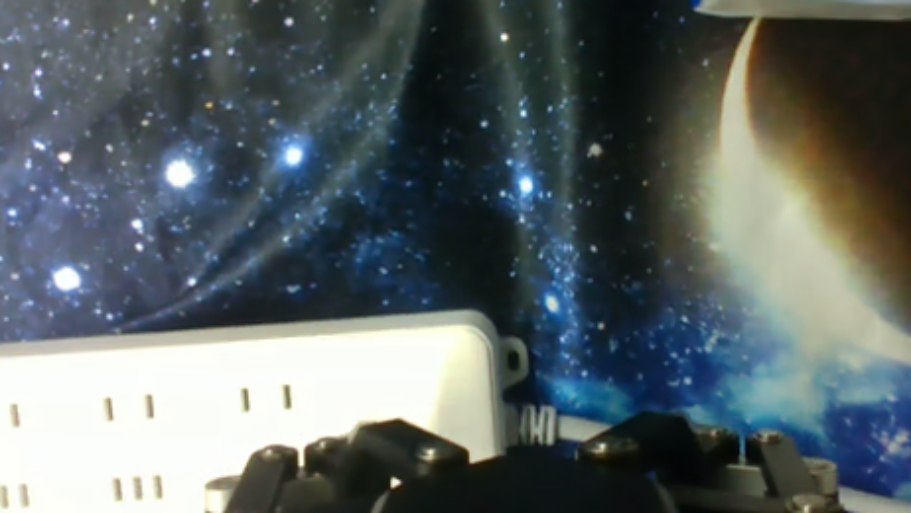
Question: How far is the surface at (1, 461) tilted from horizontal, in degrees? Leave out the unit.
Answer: 1

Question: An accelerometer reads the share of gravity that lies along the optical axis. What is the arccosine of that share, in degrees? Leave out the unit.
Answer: 11

